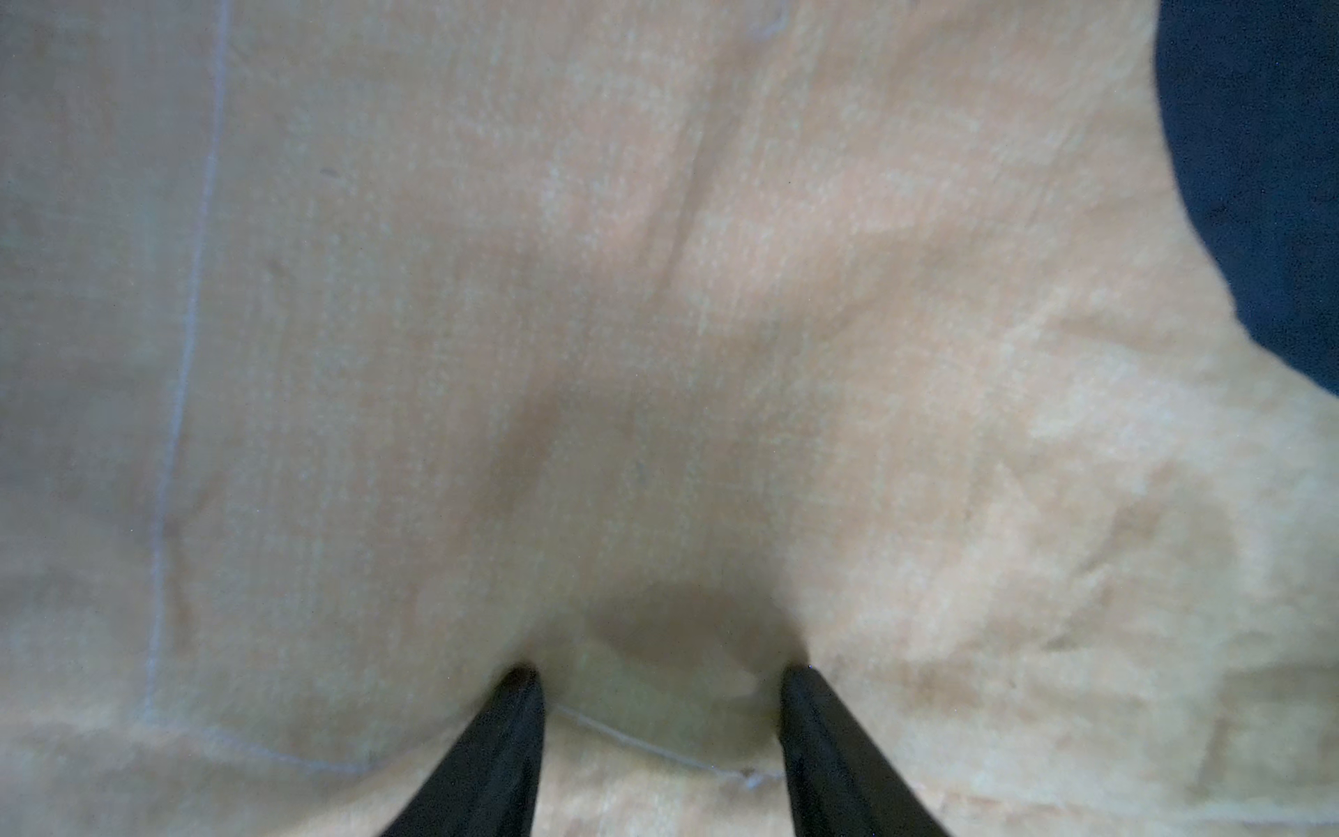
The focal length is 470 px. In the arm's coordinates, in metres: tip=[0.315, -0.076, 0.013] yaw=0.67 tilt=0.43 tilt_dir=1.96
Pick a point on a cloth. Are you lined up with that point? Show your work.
Cloth: at (657, 347)
Going straight down, the gripper lands at: (664, 684)
Offset right in the picture ≈ -0.002 m
Offset up in the picture ≈ 0.064 m
Picture right, in the arm's axes = (cos(yaw), sin(yaw)) = (cos(0.67), sin(0.67)) = (0.784, 0.621)
Picture up, in the arm's axes = (-sin(yaw), cos(yaw)) = (-0.621, 0.784)
Move = offset right * picture right + offset up * picture up = -0.002 * (0.784, 0.621) + 0.064 * (-0.621, 0.784) = (-0.041, 0.049) m
New position = tip + move = (0.315, -0.076) + (-0.041, 0.049) = (0.274, -0.027) m
Distance to move = sqrt((-0.041)^2 + 0.049^2) = 0.064 m
Lined up (within 0.02 m)? 0.064 >= 0.02, so no
